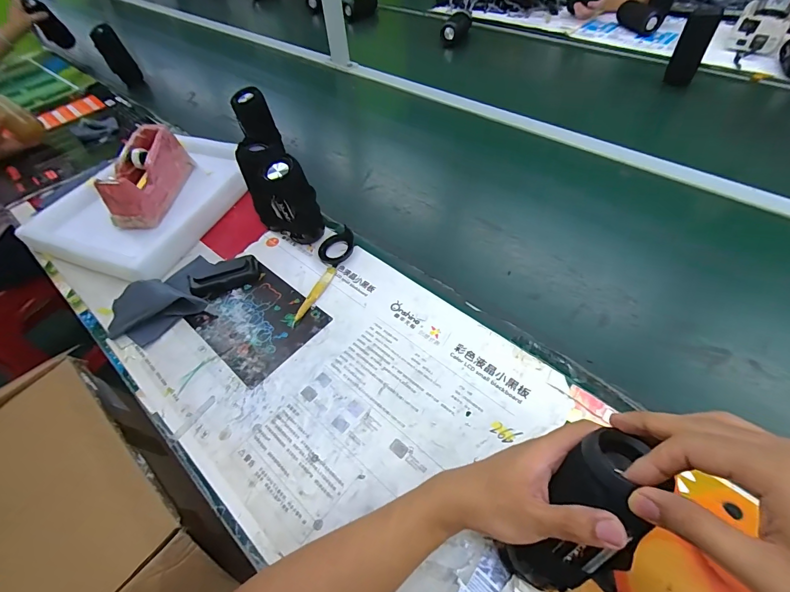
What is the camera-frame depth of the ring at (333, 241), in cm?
61.2
